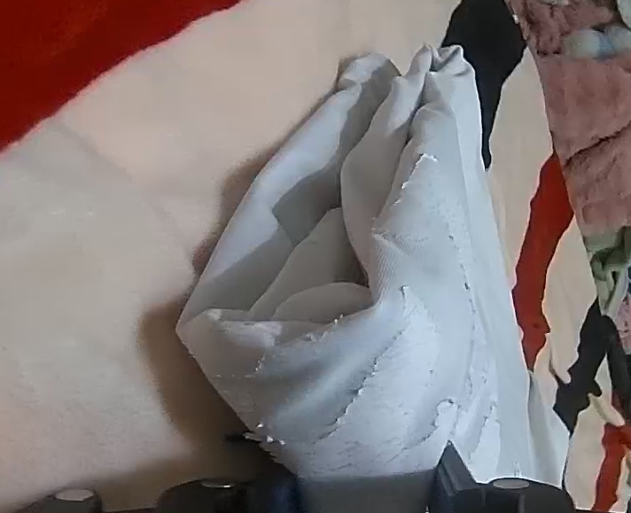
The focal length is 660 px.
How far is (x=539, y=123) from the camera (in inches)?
25.15

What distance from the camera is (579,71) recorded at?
1093mm

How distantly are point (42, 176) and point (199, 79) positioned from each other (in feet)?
0.213

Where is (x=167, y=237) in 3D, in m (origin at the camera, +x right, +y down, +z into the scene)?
(-0.034, -0.004, 0.150)

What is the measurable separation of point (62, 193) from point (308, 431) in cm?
6.8

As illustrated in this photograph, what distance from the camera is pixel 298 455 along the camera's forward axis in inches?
4.93

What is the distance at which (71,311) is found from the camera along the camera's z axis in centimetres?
12.2

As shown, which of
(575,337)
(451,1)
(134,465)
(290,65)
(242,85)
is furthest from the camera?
(575,337)

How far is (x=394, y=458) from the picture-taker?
12.6 cm

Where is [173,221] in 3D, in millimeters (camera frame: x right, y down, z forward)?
(-34, -9, 153)

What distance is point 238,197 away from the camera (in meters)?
0.176

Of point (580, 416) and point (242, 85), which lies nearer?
point (242, 85)

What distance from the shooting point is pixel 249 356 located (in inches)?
4.91

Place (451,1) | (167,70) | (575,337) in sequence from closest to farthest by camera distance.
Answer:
(167,70) → (451,1) → (575,337)

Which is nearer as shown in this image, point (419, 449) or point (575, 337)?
point (419, 449)

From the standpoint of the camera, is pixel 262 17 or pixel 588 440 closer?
pixel 262 17

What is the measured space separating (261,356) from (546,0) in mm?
1213

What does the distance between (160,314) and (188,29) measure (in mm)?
81

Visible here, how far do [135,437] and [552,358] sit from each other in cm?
54.9

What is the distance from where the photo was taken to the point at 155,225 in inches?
5.82

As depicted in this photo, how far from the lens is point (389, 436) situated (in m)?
0.125

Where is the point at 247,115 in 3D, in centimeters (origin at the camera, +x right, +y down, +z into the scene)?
(-2.0, -4.1, 18.9)

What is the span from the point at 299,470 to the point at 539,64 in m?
1.114
